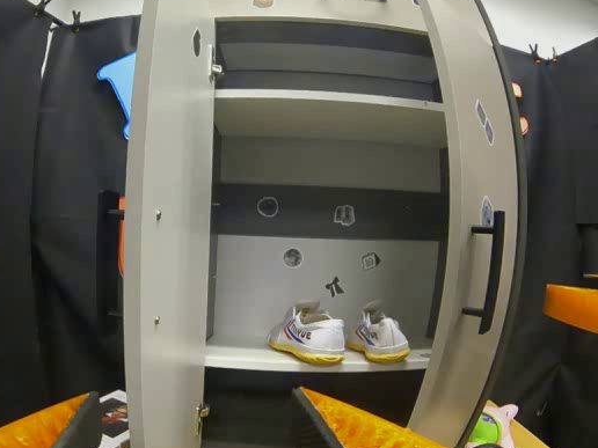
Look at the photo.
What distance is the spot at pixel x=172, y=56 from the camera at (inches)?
I'd estimate 11.1 in.
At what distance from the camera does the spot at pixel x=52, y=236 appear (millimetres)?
Depth: 845 mm.
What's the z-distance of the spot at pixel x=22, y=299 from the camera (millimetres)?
770 mm or so.
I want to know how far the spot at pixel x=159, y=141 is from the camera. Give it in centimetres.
Looks like 26.7 cm.
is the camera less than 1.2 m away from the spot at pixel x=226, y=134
Yes
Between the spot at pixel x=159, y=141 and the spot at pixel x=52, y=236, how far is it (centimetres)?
My estimate is 81.0 cm.
